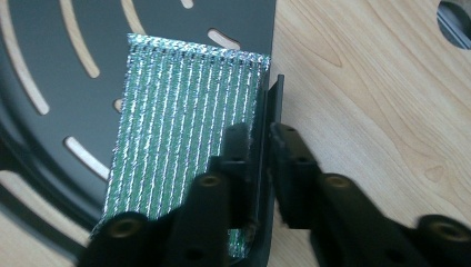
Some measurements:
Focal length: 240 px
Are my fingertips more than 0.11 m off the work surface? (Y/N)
N
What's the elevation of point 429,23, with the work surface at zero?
roughly 0.000 m
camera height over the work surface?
roughly 0.167 m
